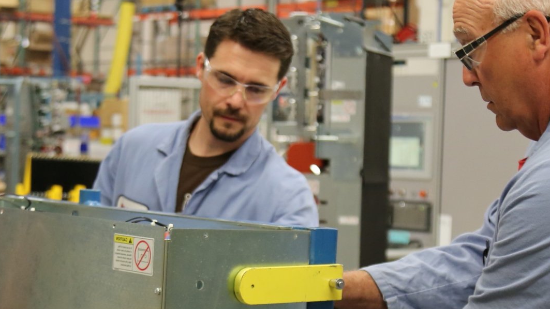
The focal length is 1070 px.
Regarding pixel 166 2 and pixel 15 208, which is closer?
pixel 15 208

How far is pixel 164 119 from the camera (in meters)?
7.70

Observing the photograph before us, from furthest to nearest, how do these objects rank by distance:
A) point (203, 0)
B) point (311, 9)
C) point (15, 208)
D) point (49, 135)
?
point (203, 0) > point (311, 9) > point (49, 135) > point (15, 208)

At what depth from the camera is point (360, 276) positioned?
1.92 meters

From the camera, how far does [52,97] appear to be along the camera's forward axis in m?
10.1

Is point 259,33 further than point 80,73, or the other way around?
point 80,73

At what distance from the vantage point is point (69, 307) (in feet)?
5.66

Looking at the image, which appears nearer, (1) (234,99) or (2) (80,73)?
(1) (234,99)

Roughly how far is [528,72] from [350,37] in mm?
2951

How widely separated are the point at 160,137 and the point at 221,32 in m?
0.33

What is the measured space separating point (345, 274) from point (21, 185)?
6.83 metres

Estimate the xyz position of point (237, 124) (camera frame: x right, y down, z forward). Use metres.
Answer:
(-0.09, -0.07, 2.58)

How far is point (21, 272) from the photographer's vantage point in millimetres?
1827

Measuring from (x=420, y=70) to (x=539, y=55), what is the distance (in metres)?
4.48

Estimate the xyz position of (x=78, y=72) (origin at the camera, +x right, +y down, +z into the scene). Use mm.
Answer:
(-2980, -1259, 16140)

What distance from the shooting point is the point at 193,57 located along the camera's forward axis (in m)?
15.4

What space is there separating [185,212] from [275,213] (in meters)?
0.23

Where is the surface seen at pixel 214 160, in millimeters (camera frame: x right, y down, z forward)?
(-150, 15, 2663)

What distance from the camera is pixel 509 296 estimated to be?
1.60 metres

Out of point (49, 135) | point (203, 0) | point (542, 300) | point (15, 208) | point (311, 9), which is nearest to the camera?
point (542, 300)

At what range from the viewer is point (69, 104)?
38.6 ft

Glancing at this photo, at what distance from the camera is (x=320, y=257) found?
1.74 meters

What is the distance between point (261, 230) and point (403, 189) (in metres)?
4.70
